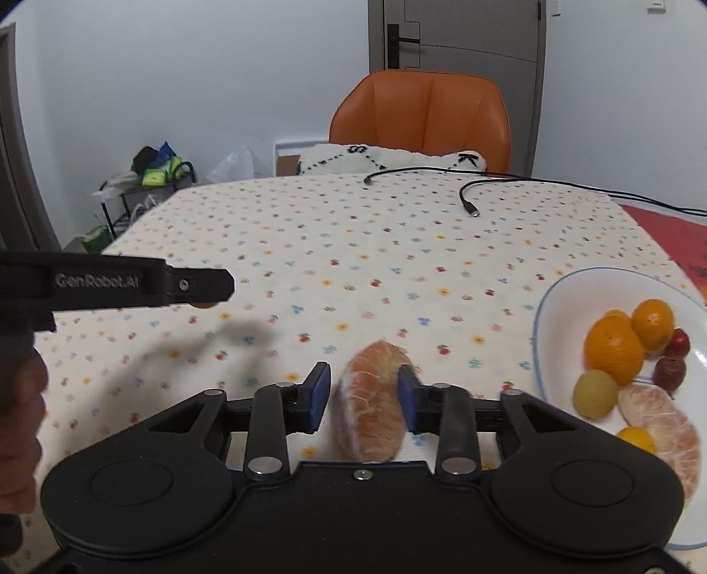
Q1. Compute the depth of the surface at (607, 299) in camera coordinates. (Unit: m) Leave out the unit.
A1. 0.190

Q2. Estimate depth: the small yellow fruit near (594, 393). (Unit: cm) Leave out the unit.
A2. 13.3

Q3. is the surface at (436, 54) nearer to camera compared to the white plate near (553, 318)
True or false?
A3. False

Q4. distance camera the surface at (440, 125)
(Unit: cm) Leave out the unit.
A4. 76.4

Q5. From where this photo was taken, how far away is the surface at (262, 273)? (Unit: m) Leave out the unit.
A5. 0.269

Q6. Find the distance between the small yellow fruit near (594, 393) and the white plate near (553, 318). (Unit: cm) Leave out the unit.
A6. 5.2

